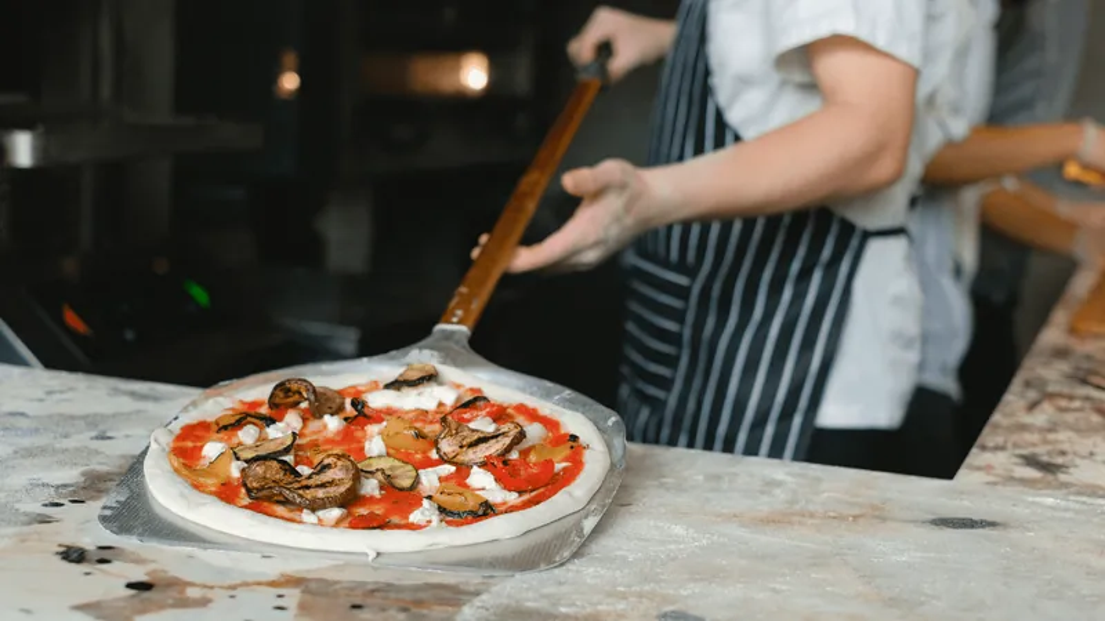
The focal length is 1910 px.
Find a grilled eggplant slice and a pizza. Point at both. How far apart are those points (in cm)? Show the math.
Grilled eggplant slice: at (307, 487), depth ≈ 121.0 cm
Pizza: at (376, 464), depth ≈ 126.5 cm
Offset across the image ≈ 4.0 cm
Depth offset = 126.5 − 121.0 = 5.5 cm
Straight-line distance = √(offset across the image² + depth offset²) = √(4.0² + 5.5²) = 6.8 cm
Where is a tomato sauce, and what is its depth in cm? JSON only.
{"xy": [419, 457], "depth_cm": 132.0}
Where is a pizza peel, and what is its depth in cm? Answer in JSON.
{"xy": [431, 351], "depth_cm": 148.4}
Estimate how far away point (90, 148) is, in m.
1.964
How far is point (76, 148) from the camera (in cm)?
193.8
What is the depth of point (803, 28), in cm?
162.7
